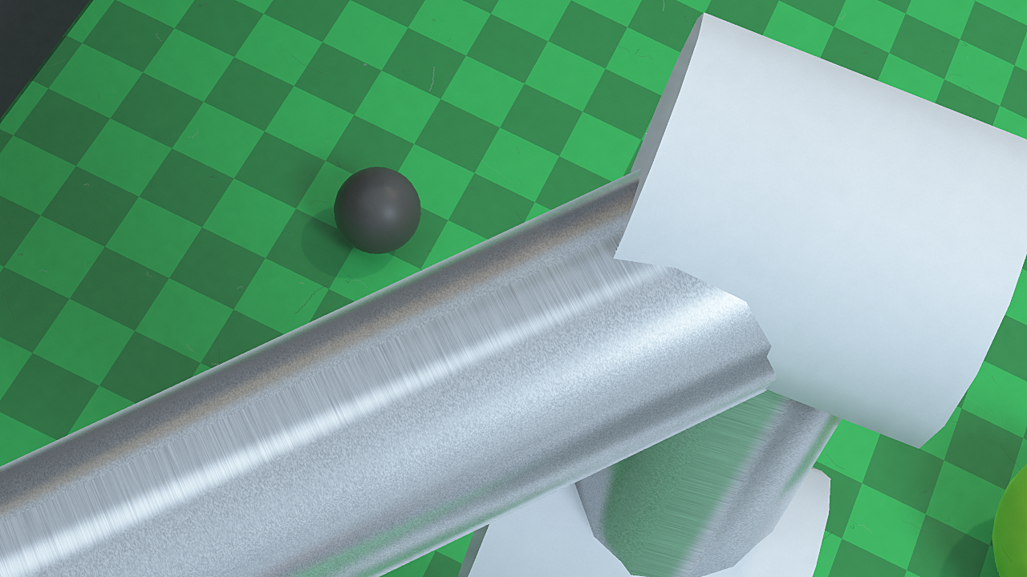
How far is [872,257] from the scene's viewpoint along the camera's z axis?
49.3 centimetres

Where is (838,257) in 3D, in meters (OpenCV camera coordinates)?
(0.073, -0.007, 0.493)

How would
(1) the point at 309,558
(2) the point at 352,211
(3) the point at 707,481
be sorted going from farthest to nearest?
(2) the point at 352,211
(3) the point at 707,481
(1) the point at 309,558

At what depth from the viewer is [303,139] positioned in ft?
2.96

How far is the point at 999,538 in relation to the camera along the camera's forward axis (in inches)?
32.82

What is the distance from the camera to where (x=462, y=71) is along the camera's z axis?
3.092ft

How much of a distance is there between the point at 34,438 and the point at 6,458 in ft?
0.04

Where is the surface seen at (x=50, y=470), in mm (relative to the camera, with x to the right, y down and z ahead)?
(-105, 41, 496)

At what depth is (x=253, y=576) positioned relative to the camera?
1.611ft

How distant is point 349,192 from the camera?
0.86m

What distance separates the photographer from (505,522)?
0.59 meters

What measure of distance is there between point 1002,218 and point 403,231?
395 millimetres

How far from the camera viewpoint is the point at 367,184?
856 millimetres

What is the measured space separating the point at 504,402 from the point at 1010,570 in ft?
1.28

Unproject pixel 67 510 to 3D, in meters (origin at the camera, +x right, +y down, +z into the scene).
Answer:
(-0.099, 0.049, 0.487)

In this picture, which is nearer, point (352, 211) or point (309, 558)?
point (309, 558)

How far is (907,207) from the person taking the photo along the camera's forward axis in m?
0.49

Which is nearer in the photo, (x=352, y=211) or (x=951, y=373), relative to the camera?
(x=951, y=373)

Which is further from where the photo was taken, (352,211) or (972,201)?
(352,211)

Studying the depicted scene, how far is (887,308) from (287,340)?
0.14 metres

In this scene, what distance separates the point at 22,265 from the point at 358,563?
1.241 ft

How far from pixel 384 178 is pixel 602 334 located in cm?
37.3

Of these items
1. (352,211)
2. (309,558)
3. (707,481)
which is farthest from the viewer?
(352,211)
